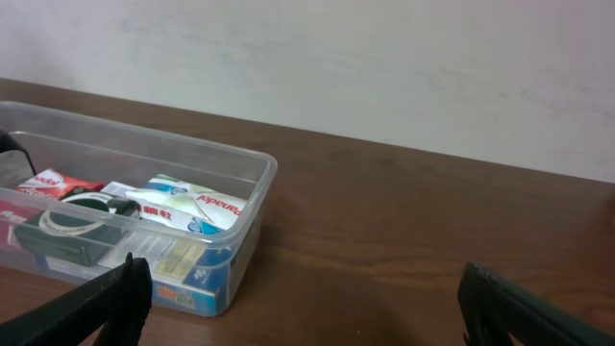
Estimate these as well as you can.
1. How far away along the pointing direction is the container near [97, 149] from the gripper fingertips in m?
About 0.252 m
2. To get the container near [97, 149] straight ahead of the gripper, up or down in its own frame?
Down
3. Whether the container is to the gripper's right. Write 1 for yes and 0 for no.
0
